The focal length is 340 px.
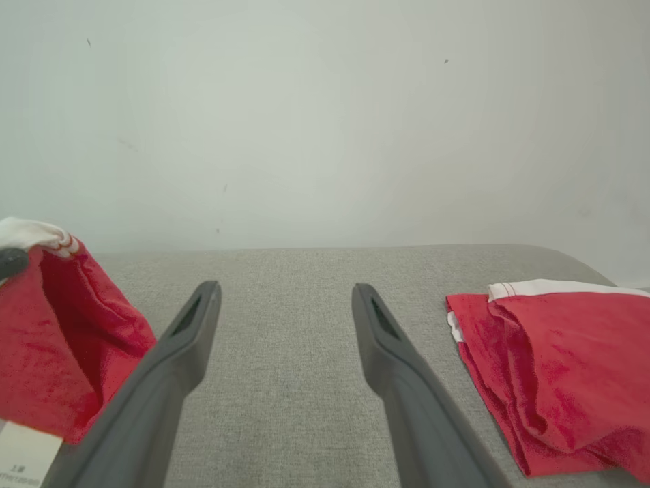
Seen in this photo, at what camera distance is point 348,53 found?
0.535m

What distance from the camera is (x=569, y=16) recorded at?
54.0 centimetres

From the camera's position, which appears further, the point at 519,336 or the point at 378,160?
the point at 378,160

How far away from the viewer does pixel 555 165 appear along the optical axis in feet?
2.130

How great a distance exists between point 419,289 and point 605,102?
54.4 centimetres

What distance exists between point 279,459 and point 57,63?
2.138 feet

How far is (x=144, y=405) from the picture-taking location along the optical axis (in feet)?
0.198

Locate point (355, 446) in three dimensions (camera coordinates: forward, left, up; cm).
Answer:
(18.2, -1.7, -11.5)

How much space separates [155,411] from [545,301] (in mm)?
275

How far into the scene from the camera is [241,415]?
0.192 metres

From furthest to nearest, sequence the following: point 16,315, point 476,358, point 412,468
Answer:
point 476,358
point 16,315
point 412,468

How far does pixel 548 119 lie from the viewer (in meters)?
0.609

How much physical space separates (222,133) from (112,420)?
0.573 meters

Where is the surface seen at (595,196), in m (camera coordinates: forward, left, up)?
(0.685, -0.517, 0.089)

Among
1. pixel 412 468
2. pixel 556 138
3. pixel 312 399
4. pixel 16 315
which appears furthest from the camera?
pixel 556 138

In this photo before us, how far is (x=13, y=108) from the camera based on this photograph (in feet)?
1.672

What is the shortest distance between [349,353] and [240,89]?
1.541 ft

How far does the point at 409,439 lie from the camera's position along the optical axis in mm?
66

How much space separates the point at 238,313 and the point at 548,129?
2.047 feet

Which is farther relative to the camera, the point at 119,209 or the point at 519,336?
the point at 119,209

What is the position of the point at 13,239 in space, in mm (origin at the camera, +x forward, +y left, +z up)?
(132, 138, 3)

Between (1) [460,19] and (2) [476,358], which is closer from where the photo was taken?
(2) [476,358]

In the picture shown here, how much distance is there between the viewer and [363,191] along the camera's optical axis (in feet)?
2.093
